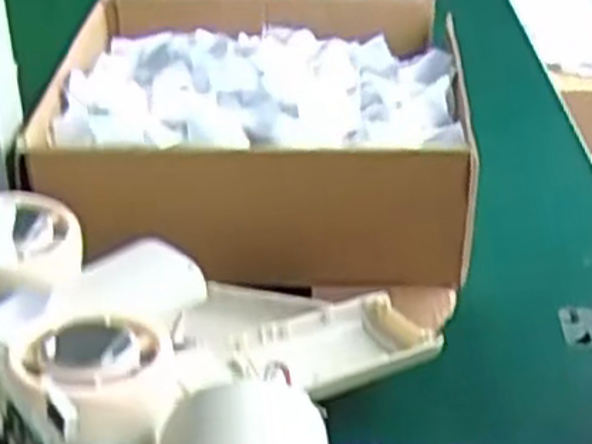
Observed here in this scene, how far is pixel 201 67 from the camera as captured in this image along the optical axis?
52.0 cm

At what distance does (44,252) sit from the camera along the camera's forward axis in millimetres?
398

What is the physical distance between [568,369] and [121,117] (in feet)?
0.821

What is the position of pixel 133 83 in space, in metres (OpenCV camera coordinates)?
(-0.081, -0.069, 0.505)

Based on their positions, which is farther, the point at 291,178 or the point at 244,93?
the point at 244,93

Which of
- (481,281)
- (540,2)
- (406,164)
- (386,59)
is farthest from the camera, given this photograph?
(540,2)

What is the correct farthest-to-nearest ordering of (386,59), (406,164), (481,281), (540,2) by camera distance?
(540,2) > (386,59) > (481,281) > (406,164)

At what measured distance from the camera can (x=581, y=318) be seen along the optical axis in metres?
0.449

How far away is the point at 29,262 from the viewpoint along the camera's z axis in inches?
15.41

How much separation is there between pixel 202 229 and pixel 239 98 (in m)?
0.076

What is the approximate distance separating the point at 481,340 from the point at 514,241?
5.1cm

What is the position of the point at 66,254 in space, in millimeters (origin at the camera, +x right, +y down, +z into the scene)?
(-93, 13, 404)

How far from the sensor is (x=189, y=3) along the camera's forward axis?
0.597m

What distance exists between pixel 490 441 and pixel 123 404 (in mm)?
245

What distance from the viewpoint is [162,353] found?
0.344m

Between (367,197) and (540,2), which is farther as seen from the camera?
(540,2)

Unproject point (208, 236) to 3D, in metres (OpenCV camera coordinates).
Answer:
(-0.039, 0.007, 0.449)

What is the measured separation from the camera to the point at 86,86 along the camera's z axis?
49.8 centimetres

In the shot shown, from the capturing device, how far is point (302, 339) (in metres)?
0.401

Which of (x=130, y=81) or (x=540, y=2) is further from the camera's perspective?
(x=540, y=2)

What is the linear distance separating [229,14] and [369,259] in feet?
0.731

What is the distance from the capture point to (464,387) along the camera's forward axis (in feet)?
1.610

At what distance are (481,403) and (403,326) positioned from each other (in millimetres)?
109
